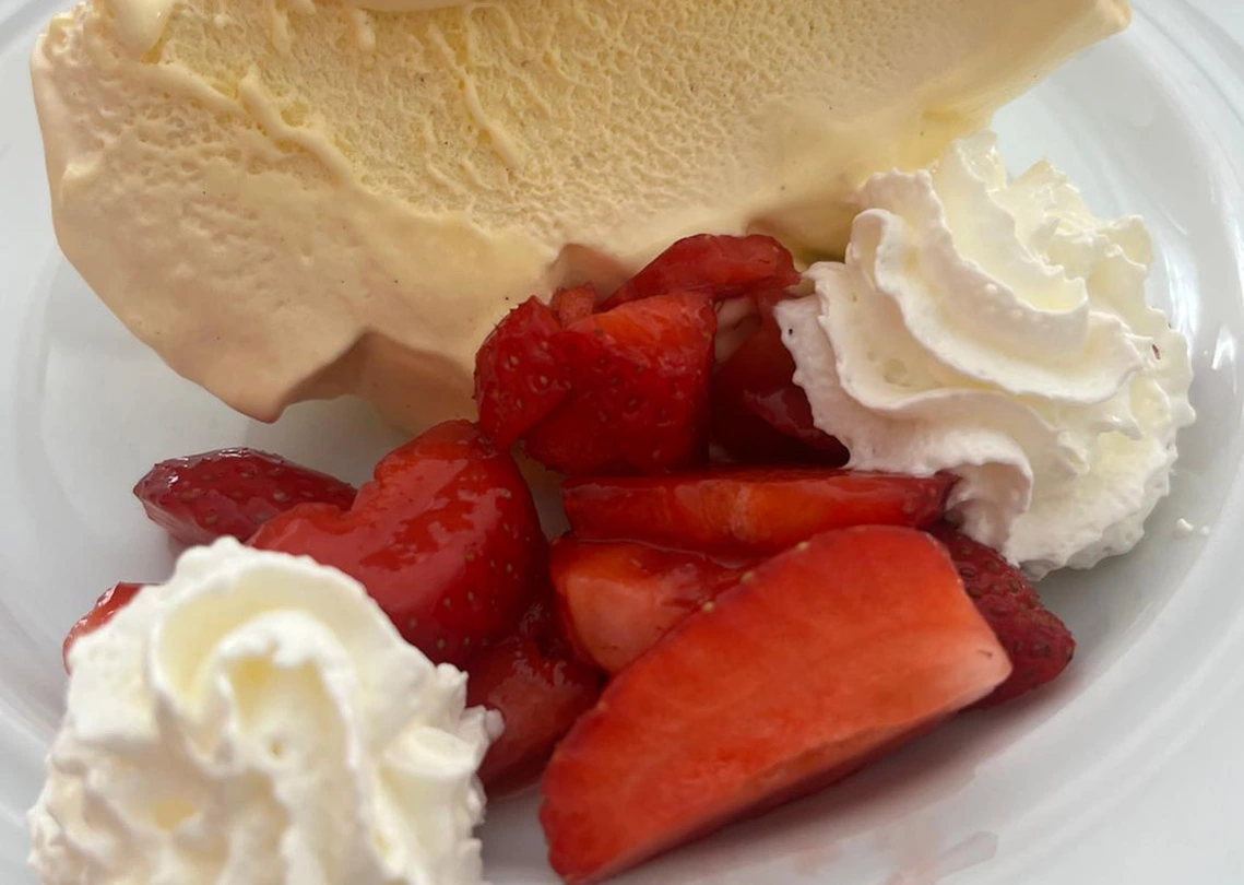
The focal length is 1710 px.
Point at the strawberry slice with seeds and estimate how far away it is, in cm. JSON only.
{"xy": [749, 508], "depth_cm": 15.6}
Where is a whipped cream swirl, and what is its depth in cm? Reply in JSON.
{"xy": [999, 354], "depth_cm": 16.3}
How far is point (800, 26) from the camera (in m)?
0.172
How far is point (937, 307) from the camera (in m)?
0.164
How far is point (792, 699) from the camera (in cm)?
14.2
